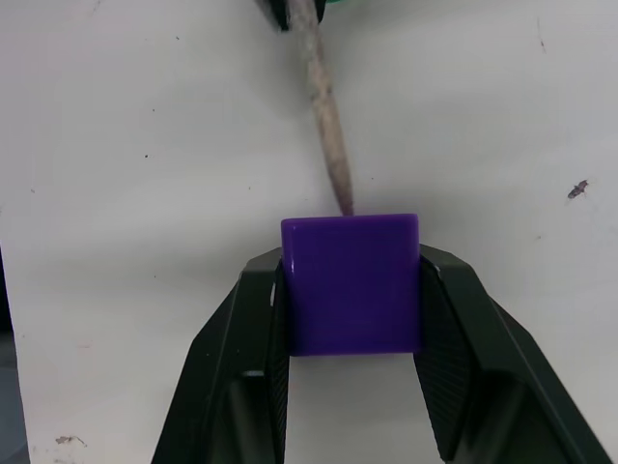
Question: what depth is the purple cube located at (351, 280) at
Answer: It's roughly 7.8 cm from the lens.

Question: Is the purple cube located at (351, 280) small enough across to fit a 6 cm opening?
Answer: yep

